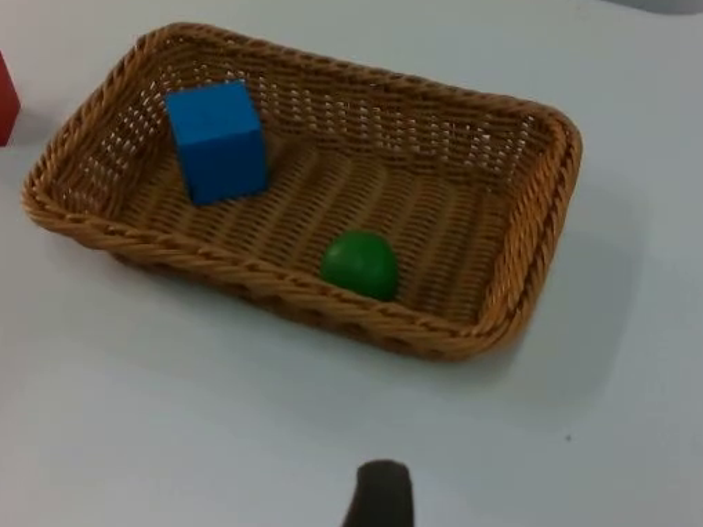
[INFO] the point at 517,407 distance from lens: 449 mm
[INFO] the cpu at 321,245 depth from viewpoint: Not in frame
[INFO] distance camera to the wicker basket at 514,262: 459 mm
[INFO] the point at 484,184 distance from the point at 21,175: 309 mm
